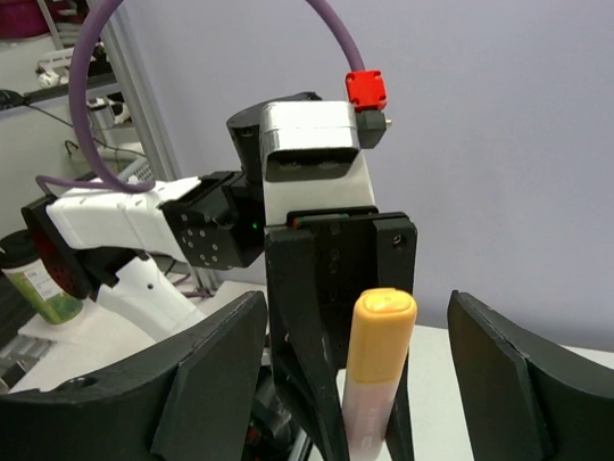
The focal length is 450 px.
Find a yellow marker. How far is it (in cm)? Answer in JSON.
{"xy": [386, 312], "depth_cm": 16.2}
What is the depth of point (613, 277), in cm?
65.2
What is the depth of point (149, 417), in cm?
6.8
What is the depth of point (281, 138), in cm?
18.7
